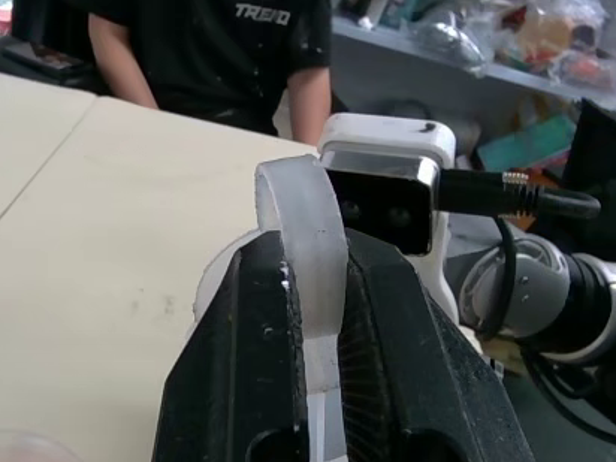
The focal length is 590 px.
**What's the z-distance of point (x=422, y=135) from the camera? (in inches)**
7.9in

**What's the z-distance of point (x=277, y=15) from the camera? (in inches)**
38.7in

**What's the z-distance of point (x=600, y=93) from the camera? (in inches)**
58.6in

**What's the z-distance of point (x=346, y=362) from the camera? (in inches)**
3.2in

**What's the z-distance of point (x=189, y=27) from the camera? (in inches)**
38.3in

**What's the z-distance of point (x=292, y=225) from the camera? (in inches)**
3.6in

